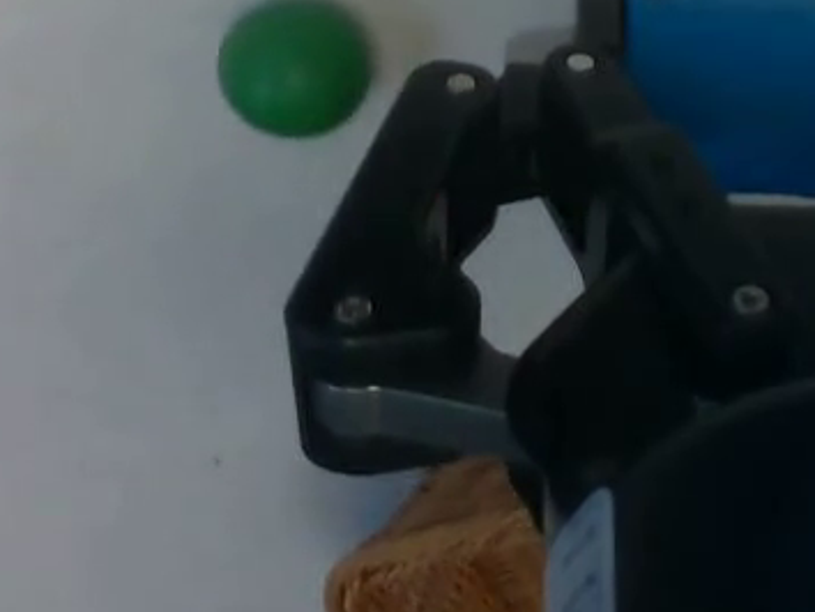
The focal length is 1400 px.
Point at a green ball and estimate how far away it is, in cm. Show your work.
Position in the image: (298, 51)
Edges: (219, 65), (369, 65)
Apparent size = 369 − 219 = 150 px
True size ≈ 4.3 cm
Distance = focal length × true size ÷ apparent size = 1400 × 4.3 ÷ 150 = 40.1 cm
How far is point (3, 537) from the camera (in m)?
0.599
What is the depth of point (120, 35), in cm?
43.8
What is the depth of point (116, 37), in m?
0.438
